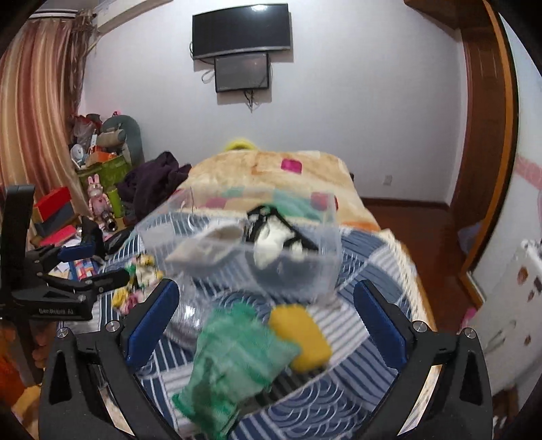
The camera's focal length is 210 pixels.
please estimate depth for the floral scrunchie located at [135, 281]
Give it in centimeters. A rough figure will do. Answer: It's about 23 centimeters away.
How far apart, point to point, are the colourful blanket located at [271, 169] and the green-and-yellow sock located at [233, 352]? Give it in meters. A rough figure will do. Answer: Around 0.73 meters.
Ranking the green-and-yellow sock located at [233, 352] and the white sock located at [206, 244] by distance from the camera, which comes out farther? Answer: The white sock is more distant.
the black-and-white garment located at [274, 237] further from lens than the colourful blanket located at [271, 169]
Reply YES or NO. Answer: NO
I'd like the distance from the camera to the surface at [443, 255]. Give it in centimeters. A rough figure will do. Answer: Its depth is about 112 centimeters.
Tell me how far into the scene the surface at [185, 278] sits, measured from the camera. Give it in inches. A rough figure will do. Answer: It's 10 inches away.
